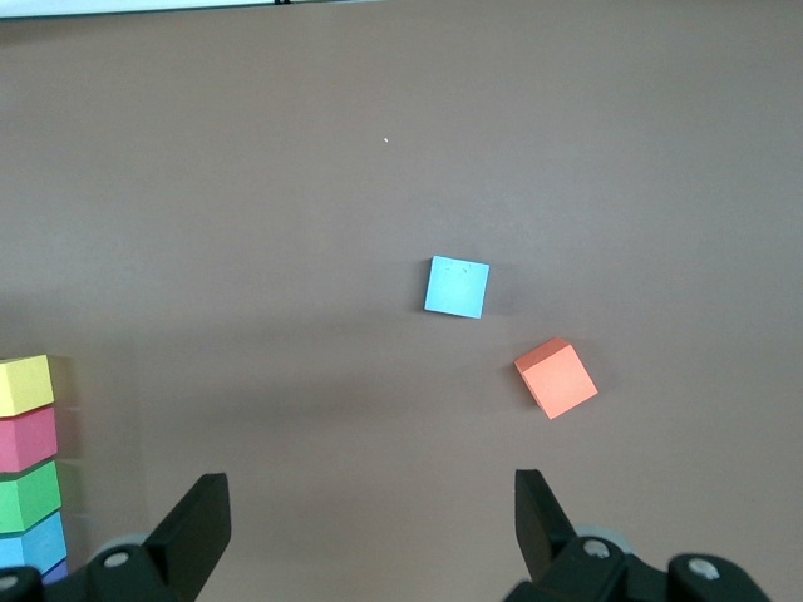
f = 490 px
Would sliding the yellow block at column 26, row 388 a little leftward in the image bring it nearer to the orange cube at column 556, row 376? No
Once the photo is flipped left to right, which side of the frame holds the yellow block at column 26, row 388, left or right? Right
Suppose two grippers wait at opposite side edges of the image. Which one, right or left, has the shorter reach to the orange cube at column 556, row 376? Right
